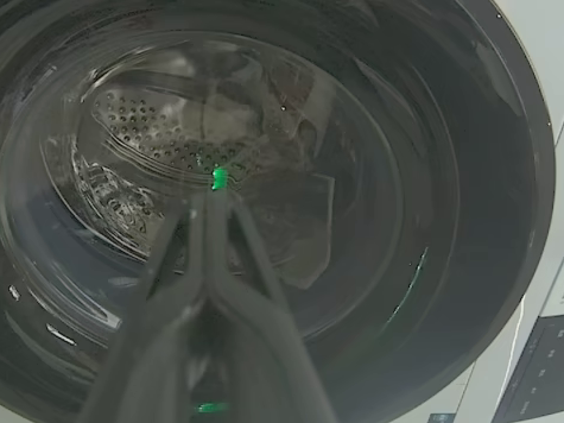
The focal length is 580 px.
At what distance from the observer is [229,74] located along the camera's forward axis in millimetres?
413

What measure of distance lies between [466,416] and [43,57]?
538 mm

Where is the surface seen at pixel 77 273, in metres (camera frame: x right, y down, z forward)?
(-0.179, 0.054, 0.501)

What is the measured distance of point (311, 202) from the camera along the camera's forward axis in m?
0.480

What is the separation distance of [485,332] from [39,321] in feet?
1.189

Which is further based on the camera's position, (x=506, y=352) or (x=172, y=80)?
(x=506, y=352)

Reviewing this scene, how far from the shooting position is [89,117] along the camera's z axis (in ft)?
1.405

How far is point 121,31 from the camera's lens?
13.93 inches

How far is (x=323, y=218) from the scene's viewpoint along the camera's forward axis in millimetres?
483

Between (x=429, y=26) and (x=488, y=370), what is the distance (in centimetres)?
37.7

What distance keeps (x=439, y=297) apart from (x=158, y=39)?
0.286m

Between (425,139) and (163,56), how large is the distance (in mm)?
187

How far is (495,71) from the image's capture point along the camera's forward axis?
0.357 m

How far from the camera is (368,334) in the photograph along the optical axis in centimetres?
49.8

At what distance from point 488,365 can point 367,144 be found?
0.290 meters

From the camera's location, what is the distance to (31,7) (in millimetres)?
325

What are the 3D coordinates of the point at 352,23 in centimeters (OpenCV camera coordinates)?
(4.1, -11.2, 34.5)

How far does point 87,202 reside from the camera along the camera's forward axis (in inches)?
19.01

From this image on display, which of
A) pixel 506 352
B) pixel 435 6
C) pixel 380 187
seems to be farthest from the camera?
pixel 506 352

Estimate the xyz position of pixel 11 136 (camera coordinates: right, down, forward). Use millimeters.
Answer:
(-195, -55, 401)

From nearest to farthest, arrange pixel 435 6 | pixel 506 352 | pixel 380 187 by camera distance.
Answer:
1. pixel 435 6
2. pixel 380 187
3. pixel 506 352

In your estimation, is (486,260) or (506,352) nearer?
(486,260)

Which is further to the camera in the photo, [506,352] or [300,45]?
[506,352]
